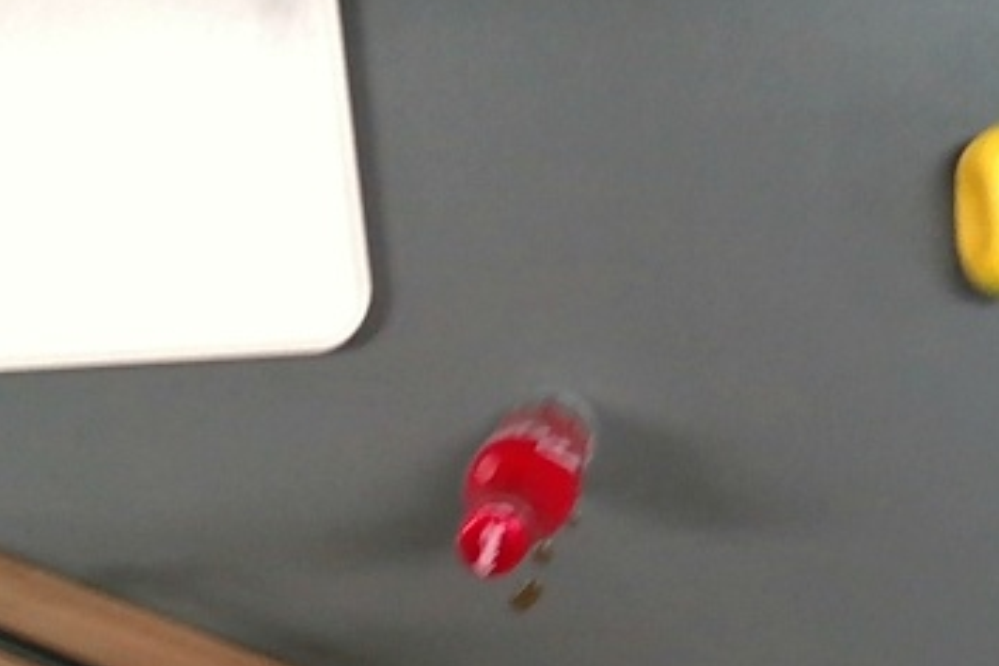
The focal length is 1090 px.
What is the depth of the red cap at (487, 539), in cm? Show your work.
True size ≈ 2.9 cm
Edges: (457, 545), (529, 531)
Apparent size = √((529 - 457)² + (545 - 531)²) = 73 px
Depth = focal length × true size / apparent size = 1090 × 2.9 / 73 = 43.3 cm
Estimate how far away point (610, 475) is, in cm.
61.2
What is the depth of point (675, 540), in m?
0.619
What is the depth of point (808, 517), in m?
0.611
